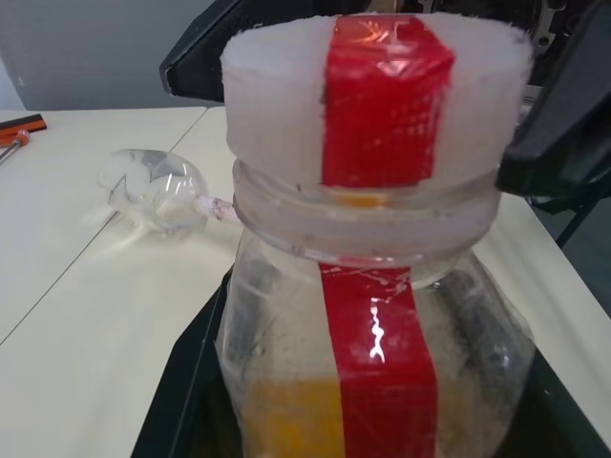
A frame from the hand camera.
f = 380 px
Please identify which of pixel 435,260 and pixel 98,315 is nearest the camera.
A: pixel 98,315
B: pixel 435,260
B: pixel 435,260
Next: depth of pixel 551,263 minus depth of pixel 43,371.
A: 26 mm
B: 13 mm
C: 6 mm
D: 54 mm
D: 54 mm
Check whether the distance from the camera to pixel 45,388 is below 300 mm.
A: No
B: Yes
B: Yes
